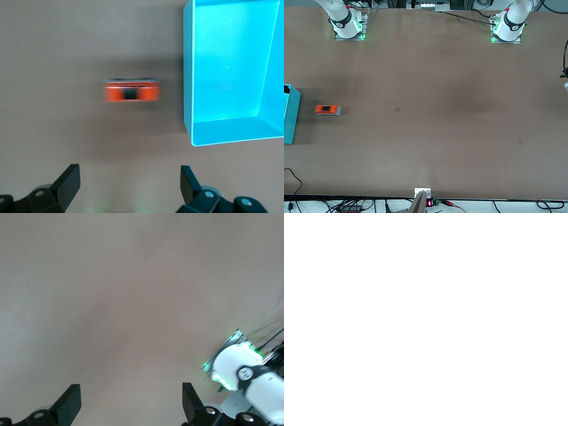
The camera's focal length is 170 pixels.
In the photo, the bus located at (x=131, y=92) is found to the left of the gripper.
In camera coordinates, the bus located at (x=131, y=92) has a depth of 0.413 m.
